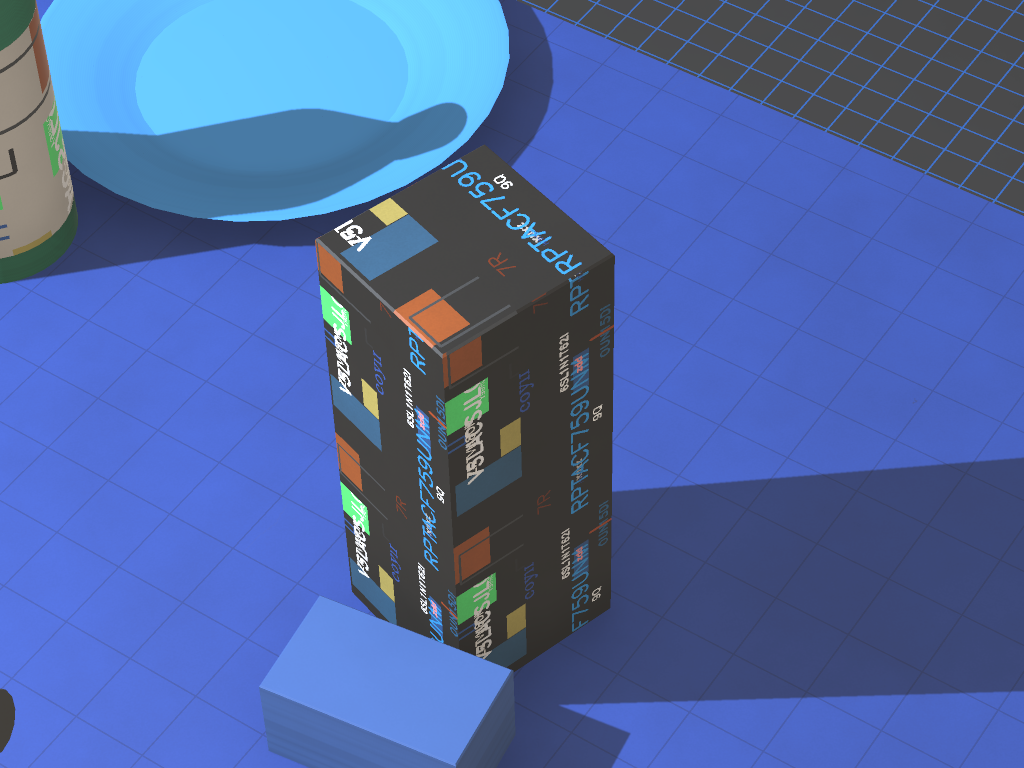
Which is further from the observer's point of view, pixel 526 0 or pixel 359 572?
pixel 526 0

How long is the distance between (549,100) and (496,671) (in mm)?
346

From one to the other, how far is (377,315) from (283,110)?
0.349 meters

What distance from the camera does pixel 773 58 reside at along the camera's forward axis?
214.2 centimetres

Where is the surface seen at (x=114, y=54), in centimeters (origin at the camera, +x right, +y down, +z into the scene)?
(-18.1, -15.0, 123.5)

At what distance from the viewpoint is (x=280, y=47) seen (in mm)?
1242

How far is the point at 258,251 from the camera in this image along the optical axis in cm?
116.1

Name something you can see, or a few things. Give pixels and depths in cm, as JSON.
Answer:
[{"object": "plate", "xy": [269, 97], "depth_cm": 122.0}, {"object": "block", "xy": [383, 697], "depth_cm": 95.5}]

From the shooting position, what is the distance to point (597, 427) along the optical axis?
0.945 meters

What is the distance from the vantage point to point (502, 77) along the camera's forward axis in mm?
1203

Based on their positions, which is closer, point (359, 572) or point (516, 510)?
point (516, 510)

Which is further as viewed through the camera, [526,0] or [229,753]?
[526,0]

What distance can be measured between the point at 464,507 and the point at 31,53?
0.296 meters

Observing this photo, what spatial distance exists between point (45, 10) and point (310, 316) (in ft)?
0.784

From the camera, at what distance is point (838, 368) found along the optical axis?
3.641 ft

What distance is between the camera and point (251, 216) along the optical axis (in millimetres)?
1148

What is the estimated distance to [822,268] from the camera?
1.148 meters

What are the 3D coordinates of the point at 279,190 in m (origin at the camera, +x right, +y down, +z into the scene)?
(-0.100, -0.083, 1.169)
